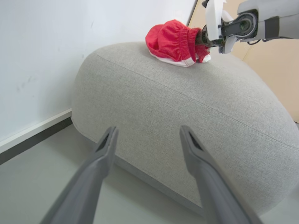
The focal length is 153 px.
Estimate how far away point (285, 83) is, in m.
1.184
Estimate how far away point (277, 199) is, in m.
0.279
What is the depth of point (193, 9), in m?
1.269
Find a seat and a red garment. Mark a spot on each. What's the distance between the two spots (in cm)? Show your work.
Seat: at (195, 108), depth ≈ 29.1 cm
Red garment: at (171, 42), depth ≈ 33.0 cm
Difference in the image plane ≈ 15.3 cm
Depth difference = 33.0 - 29.1 = 3.9 cm
Straight-line distance = sqrt(difference in the image plane^2 + depth difference^2) = sqrt(15.3^2 + 3.9^2) = 15.8 cm
